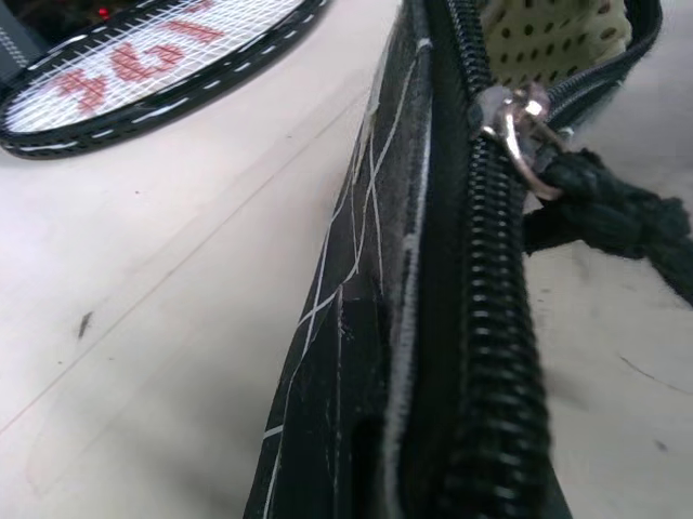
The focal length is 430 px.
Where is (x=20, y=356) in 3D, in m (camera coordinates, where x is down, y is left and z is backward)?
(0.043, 0.145, -0.188)

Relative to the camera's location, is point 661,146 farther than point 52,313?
No

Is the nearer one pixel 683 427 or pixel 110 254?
pixel 683 427

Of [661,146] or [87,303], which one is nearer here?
[661,146]

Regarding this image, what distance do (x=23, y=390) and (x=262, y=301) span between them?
10.6cm

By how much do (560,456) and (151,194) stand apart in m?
0.239

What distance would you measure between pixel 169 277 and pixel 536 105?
0.176m

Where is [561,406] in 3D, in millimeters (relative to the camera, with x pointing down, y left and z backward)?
(43, -63, -123)

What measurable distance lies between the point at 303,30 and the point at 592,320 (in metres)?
0.299

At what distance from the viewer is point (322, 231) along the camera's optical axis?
0.640 ft

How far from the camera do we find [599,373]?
0.127 meters

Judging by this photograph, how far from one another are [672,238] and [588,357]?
0.232 feet

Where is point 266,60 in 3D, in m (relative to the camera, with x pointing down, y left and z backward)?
(-0.148, 0.058, -0.313)

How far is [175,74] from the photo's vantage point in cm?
33.5

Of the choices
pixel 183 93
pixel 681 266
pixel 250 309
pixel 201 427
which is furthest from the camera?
pixel 183 93

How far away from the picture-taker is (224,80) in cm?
30.1

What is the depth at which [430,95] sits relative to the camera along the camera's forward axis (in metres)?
0.079

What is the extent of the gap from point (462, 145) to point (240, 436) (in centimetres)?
11.7

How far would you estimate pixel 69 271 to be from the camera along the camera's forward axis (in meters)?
0.220

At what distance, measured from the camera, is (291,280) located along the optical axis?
0.589ft

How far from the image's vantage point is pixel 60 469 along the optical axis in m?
0.146

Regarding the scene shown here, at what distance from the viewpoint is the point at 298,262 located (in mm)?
186

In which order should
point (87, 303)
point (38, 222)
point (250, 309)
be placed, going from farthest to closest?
point (38, 222) > point (87, 303) > point (250, 309)
